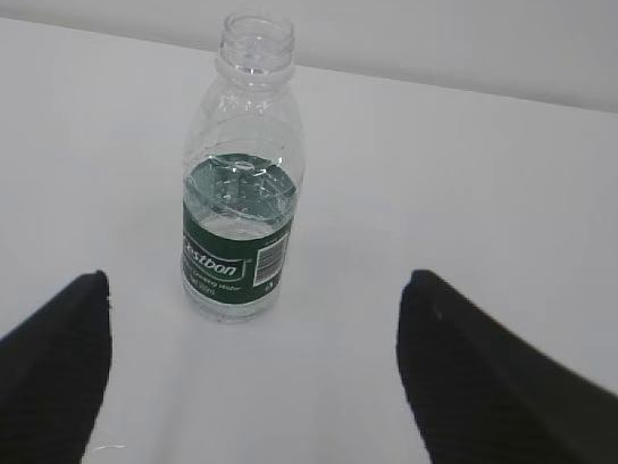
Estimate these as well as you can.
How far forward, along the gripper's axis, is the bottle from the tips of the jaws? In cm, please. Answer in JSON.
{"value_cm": 12.3}
